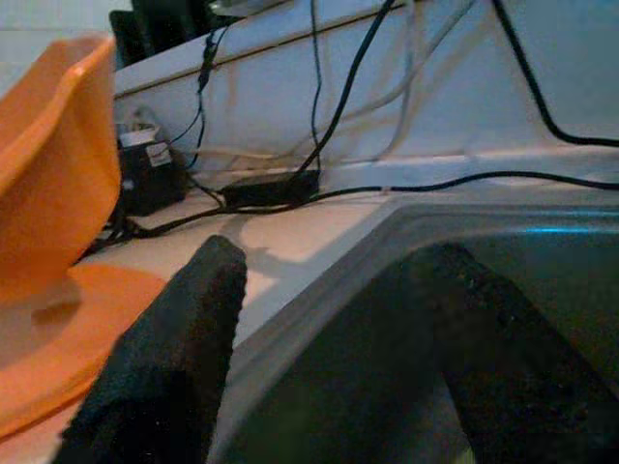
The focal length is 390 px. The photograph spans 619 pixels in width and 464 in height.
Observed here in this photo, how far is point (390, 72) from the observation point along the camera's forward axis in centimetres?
41.4

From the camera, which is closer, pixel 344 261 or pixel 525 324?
pixel 525 324

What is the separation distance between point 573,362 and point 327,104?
17.42 inches

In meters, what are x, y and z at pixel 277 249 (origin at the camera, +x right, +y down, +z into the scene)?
(-0.031, 0.020, 0.379)

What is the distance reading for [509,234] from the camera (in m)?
0.33

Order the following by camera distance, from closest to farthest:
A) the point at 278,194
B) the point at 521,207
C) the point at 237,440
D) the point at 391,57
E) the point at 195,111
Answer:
the point at 237,440
the point at 521,207
the point at 391,57
the point at 278,194
the point at 195,111

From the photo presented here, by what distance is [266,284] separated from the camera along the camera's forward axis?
314mm

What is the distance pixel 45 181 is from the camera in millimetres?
151

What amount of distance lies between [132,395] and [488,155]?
16.43 inches

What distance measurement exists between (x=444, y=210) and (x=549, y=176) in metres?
0.10

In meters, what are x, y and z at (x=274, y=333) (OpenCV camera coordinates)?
(-0.022, 0.065, 0.244)

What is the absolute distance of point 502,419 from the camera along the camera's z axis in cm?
6.4

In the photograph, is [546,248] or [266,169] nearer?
[546,248]

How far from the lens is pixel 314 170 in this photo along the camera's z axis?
515 millimetres

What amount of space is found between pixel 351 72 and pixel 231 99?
0.24 meters

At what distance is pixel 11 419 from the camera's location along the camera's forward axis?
202 mm

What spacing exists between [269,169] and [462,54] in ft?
0.96

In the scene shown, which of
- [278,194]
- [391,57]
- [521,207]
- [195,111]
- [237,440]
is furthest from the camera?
[195,111]

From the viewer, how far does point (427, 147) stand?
437 mm

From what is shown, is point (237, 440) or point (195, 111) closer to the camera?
point (237, 440)

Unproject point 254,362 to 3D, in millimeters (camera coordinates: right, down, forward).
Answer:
(-31, 76, 220)

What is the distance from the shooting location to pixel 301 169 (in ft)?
1.54

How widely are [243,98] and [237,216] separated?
0.554ft
